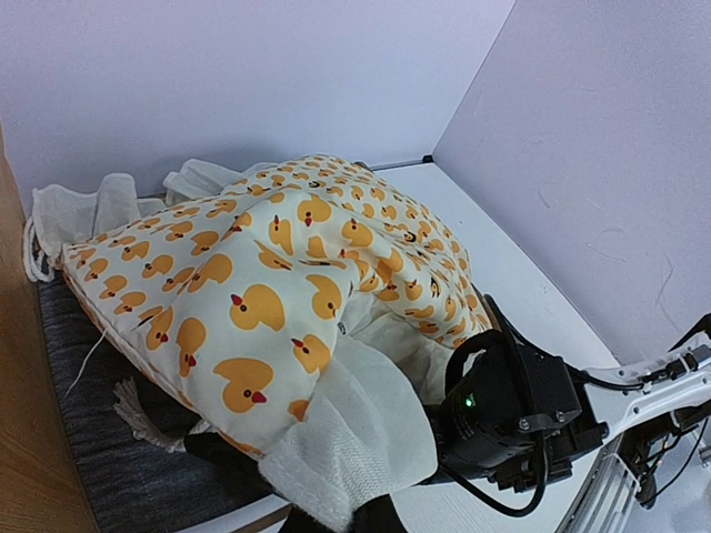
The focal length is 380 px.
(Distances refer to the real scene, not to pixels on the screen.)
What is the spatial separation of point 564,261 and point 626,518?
0.556m

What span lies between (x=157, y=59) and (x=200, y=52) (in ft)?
0.189

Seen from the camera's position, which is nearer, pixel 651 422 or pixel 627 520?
pixel 627 520

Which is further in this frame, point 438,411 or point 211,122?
point 211,122

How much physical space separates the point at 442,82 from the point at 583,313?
61.4 cm

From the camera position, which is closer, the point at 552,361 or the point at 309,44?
the point at 552,361

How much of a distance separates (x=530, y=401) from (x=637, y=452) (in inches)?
23.06

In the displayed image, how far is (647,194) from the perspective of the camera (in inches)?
22.72

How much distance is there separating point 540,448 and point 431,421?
2.57 inches

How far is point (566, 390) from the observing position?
17.2 centimetres

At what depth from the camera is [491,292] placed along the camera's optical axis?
2.160 ft

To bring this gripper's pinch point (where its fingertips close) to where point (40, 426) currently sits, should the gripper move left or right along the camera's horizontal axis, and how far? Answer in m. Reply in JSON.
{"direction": "left", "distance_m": 0.211}

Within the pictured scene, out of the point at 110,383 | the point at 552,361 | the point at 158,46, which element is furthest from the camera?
the point at 158,46

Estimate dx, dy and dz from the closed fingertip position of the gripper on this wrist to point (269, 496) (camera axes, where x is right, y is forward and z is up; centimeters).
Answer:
(-6.5, 18.6, -15.2)

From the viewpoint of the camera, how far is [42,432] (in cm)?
18.5

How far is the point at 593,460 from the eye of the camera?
1.539ft

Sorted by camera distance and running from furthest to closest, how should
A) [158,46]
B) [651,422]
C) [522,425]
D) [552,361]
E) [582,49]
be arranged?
[582,49], [651,422], [158,46], [552,361], [522,425]

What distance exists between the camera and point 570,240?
0.738 m

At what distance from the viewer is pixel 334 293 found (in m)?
0.178

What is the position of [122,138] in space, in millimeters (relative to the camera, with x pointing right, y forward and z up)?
(-291, 420, 160)

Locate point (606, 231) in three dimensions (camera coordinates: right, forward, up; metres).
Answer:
(0.553, 0.667, 0.060)

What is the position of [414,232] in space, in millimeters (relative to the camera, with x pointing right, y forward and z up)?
(70, 374, 27)

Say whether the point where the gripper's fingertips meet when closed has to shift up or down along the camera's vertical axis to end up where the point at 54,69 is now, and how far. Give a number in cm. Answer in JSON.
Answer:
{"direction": "up", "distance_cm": 26.3}

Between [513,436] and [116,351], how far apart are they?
33.3 cm

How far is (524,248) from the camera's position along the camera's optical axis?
0.833 metres

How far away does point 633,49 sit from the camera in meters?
0.503

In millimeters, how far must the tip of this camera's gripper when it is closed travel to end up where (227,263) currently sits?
100
